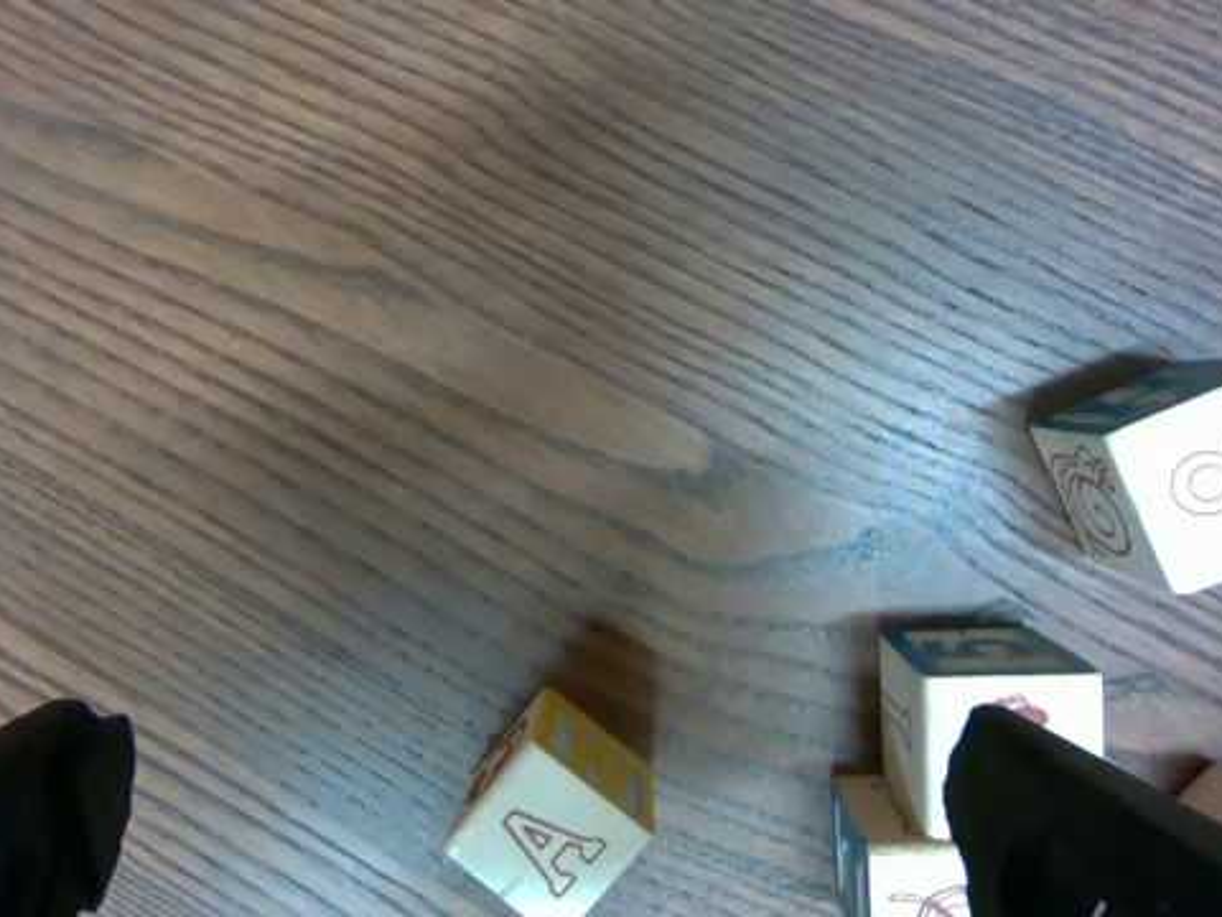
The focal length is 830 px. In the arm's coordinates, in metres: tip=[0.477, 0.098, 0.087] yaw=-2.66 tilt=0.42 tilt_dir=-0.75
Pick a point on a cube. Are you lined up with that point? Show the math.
Cube: pixel (1179, 459)
Spot straight below the gripper: (562, 587)
Error right in the image ≈ 0.106 m
Error up in the image ≈ 0.033 m
Image right, in the arm's axes = (cos(yaw), sin(yaw)) = (cos(-2.66), sin(-2.66)) = (-0.886, -0.463)
Image up, in the arm's axes = (-sin(yaw), cos(yaw)) = (0.463, -0.886)
Move = error right × image right + error up × image up = 0.106 × (-0.886, -0.463) + 0.033 × (0.463, -0.886) = (-0.079, -0.078) m
Goal = tip + move = (0.477, 0.098) + (-0.079, -0.078) = (0.398, 0.020) m
Length of the move = √((-0.079)² + (-0.078)²) = 0.111 m
Lined up (within 0.02 m)? 0.111 ≥ 0.02, so no
